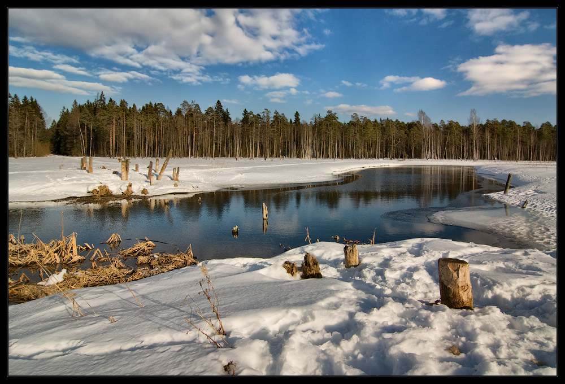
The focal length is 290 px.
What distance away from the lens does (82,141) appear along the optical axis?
52.3 m

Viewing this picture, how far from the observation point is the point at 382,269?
5965 mm

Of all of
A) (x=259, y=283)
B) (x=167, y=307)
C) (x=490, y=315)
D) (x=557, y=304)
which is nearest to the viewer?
(x=557, y=304)

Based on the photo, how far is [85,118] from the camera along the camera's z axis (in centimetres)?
5388

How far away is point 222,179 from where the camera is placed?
30.4m

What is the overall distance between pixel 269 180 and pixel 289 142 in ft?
159

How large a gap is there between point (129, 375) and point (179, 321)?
1.17 meters

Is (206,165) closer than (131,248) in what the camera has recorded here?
No

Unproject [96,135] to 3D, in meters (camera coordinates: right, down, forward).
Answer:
(-39.42, -12.06, 61.91)

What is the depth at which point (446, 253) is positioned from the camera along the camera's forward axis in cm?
730

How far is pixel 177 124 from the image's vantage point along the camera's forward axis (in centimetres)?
6144

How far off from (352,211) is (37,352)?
577 inches

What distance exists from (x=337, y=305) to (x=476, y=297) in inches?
84.8

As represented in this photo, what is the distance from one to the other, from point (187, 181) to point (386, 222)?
19685mm

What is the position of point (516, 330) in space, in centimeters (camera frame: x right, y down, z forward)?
(271, 161, 338)

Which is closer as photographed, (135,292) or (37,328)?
(37,328)

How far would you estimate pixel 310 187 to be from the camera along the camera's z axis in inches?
1091

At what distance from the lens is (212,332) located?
3.67 metres

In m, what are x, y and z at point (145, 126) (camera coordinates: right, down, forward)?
(-29.09, -13.97, 61.88)

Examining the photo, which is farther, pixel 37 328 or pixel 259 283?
pixel 259 283

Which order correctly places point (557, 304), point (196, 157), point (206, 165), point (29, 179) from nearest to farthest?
point (557, 304), point (29, 179), point (206, 165), point (196, 157)

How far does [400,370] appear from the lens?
2.91m

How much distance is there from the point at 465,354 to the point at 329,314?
63.1 inches
